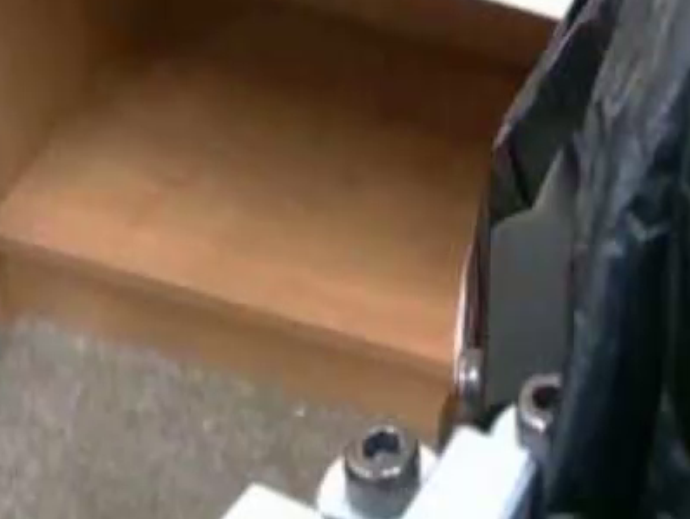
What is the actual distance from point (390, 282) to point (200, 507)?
161 mm

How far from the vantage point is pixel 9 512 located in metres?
0.563

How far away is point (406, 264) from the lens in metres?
0.602

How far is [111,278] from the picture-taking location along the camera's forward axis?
1.979 feet

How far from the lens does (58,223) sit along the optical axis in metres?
0.613

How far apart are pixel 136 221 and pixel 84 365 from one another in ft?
0.269

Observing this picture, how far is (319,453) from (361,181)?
0.158 m

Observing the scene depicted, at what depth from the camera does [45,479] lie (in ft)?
1.896

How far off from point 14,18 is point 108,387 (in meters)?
0.189

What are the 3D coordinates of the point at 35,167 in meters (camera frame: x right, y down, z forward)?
(-0.207, -0.049, 0.641)

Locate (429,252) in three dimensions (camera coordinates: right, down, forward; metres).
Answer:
(0.062, -0.004, 0.610)

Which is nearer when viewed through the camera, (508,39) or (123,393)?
(123,393)

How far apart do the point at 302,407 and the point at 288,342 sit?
39mm

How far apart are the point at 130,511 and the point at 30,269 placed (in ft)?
0.490

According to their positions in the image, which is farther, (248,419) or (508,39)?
(508,39)

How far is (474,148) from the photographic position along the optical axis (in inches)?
26.87

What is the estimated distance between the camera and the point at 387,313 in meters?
0.576

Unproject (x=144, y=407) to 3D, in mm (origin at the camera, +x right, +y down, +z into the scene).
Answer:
(-128, 73, 610)

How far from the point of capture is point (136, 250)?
603 mm

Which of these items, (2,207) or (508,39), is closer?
(2,207)

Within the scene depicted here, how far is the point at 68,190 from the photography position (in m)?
0.634
